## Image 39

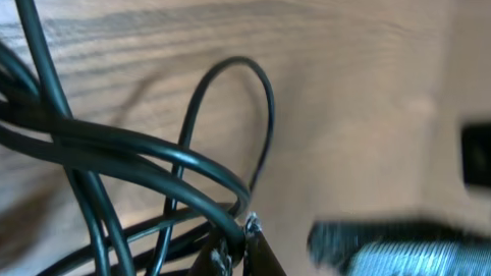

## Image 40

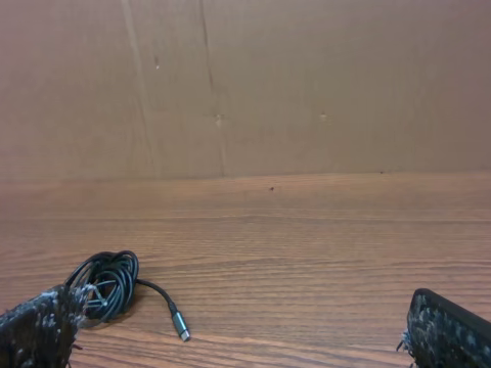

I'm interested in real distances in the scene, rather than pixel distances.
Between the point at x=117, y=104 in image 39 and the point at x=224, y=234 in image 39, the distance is 10.2 centimeters.
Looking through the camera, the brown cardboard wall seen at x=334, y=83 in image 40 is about 55.3 centimeters away.
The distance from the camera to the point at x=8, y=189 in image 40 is 73.5 centimeters.
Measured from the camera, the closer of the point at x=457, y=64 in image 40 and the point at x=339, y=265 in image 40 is the point at x=339, y=265 in image 40.
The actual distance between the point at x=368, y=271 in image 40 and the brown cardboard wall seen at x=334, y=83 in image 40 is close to 32.4 centimeters.
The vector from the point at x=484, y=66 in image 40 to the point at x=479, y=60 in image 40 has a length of 1.3 centimeters.
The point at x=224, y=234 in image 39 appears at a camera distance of 8.5 centimeters.
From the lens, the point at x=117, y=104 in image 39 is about 15.9 centimeters away.
